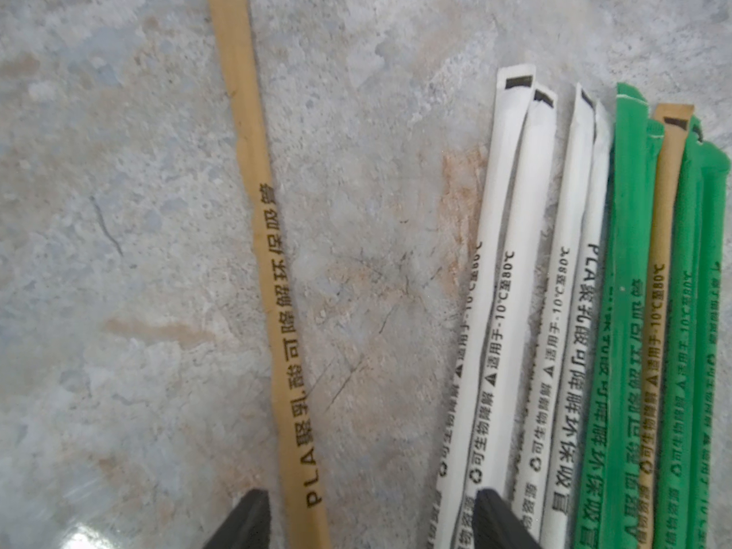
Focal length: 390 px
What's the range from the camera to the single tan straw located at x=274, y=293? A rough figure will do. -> ~116 mm
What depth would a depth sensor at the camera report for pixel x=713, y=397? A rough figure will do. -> ~151 mm
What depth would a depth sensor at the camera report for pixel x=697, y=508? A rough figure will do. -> ~132 mm
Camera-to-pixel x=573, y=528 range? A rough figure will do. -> ~127 mm
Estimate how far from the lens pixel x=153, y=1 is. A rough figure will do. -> ~136 mm
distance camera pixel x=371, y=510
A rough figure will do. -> ~115 mm
